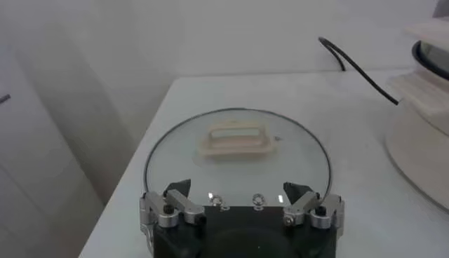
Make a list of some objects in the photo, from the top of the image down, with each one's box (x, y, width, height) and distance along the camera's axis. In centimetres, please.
1. white electric cooker: [386, 17, 63, 192], 28.5 cm
2. black power cord: [319, 37, 79, 68], 56.8 cm
3. glass pot lid: [144, 108, 187, 98], 36.1 cm

